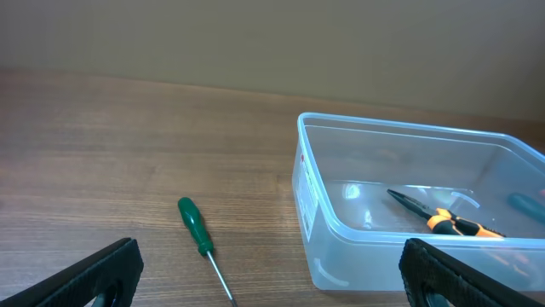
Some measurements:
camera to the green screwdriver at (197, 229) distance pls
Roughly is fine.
277 millimeters.

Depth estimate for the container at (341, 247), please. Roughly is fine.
209 millimeters.

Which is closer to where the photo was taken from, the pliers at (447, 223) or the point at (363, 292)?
The point at (363, 292).

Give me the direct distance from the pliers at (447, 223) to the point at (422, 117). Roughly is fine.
384 millimeters.

